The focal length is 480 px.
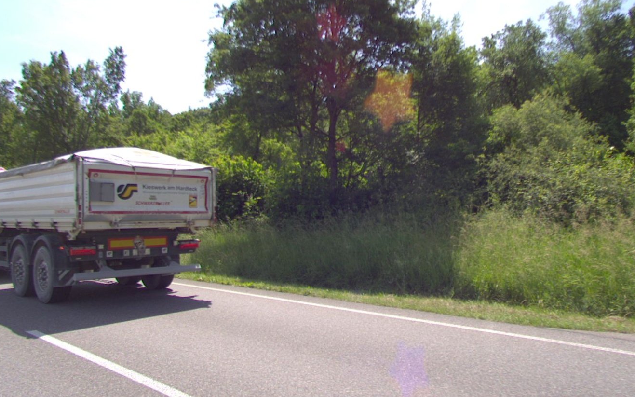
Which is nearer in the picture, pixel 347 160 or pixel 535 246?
pixel 535 246

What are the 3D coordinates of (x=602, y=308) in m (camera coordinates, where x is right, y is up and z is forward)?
(5.32, -2.00, 8.64)

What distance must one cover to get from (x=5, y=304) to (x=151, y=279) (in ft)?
9.74

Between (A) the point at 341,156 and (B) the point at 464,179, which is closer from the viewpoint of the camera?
(B) the point at 464,179

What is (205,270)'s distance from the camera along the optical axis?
28.6 ft

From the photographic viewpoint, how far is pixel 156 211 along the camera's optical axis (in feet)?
22.6

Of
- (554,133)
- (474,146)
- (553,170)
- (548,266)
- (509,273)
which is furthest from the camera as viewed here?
(474,146)

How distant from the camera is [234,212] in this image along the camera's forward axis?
7.80m

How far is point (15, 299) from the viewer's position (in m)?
9.80

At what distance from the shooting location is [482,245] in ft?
34.8

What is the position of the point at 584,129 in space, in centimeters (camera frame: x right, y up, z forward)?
(847, 213, 1487)

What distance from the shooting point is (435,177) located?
16386mm

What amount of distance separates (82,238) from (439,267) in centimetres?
768

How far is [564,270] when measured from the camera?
30.5 ft

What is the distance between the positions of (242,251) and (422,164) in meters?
12.9

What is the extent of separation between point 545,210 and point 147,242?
10075 mm

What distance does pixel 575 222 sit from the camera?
1040cm

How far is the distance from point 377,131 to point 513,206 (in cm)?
689

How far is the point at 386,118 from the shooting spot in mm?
19938

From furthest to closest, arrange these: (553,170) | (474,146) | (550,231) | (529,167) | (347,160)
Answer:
(347,160) → (474,146) → (529,167) → (553,170) → (550,231)

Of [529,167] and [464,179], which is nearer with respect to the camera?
[529,167]

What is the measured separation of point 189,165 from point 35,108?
5050 cm

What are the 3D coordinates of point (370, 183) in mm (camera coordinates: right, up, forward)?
(2434, 674, 22033)
